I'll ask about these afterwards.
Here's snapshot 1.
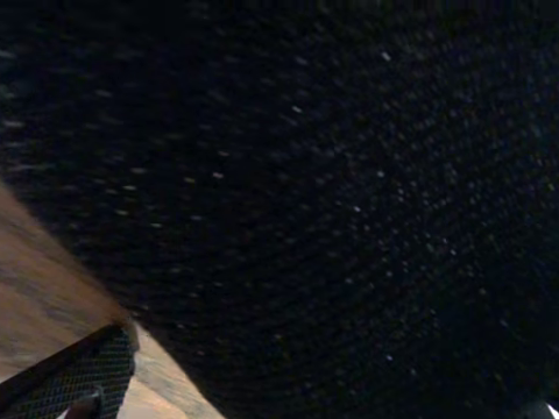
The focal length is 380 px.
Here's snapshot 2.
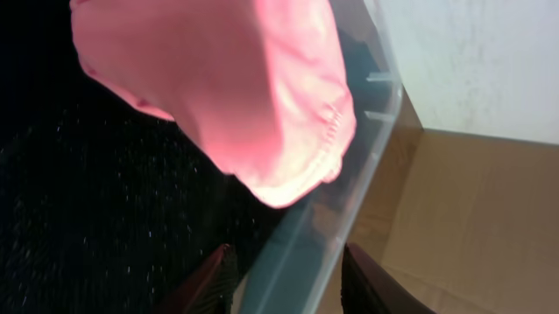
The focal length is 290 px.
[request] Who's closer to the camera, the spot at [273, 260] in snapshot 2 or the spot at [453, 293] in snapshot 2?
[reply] The spot at [273, 260] in snapshot 2 is closest.
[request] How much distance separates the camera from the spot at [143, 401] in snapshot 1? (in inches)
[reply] Maybe 4.2 inches.
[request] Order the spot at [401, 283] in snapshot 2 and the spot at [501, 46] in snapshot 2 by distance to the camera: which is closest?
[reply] Looks like the spot at [501, 46] in snapshot 2.
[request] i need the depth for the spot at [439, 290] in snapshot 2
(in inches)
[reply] It's 27.2 inches away.
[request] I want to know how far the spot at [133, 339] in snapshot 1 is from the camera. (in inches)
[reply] Its depth is about 3.9 inches.
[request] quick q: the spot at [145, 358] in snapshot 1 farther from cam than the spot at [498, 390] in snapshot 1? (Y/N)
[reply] Y
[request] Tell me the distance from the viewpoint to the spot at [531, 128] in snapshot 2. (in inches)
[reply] Somewhere near 24.1 inches.
